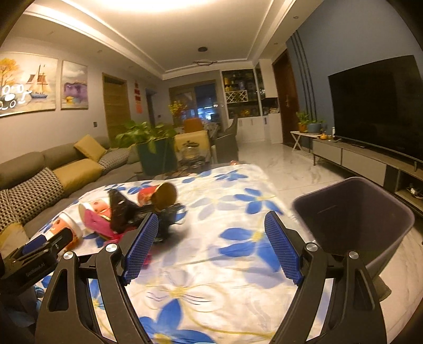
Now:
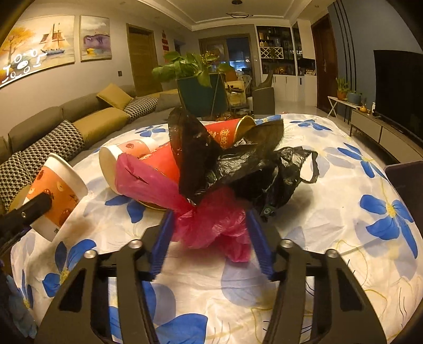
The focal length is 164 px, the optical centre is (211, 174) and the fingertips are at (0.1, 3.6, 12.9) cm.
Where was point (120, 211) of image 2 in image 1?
[91, 242]
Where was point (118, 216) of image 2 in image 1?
[90, 245]
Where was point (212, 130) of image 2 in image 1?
[144, 193]
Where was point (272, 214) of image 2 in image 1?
[164, 241]
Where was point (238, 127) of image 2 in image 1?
[156, 191]
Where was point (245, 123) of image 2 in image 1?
[161, 188]
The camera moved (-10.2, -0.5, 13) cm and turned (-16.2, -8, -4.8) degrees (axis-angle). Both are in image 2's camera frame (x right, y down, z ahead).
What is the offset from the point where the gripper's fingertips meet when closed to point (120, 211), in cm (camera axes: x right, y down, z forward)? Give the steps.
Same point in image 1: (91, 242)
Lens distortion: too large to triangulate
Depth by eye ≈ 17.5 cm
Right of the camera ≈ -11.1 cm
Down from the camera ≈ 4.6 cm
Offset = (right, down, depth) - fingertips = (-11.1, 4.6, 17.5) - (0.1, 3.6, 12.9) = (-11.2, 1.0, 4.6) cm
Would the fingertips close on that exact spot? no
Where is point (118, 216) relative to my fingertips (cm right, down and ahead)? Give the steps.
Same point in image 1: (90, 245)
Lens distortion: too large to triangulate
Depth by eye ≈ 16.8 cm
Right of the camera ≈ -11.1 cm
Down from the camera ≈ 5.0 cm
Offset = (right, down, depth) - fingertips = (-11.1, 5.0, 16.8) - (0.1, 3.6, 12.9) = (-11.2, 1.4, 3.9) cm
Would the fingertips close on that exact spot? no
